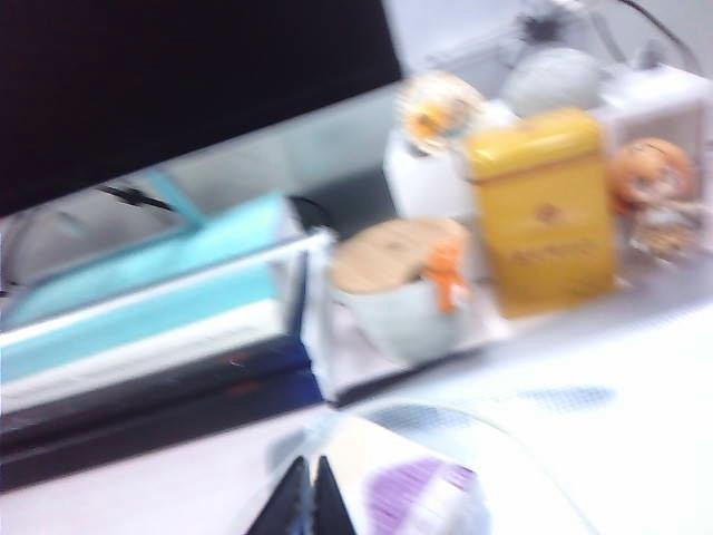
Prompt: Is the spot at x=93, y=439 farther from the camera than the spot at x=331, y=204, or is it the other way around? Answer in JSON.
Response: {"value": "spot at x=331, y=204"}

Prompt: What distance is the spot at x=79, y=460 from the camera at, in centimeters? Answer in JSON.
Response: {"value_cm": 38.0}

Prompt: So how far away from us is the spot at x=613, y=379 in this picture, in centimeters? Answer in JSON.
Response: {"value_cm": 26.8}

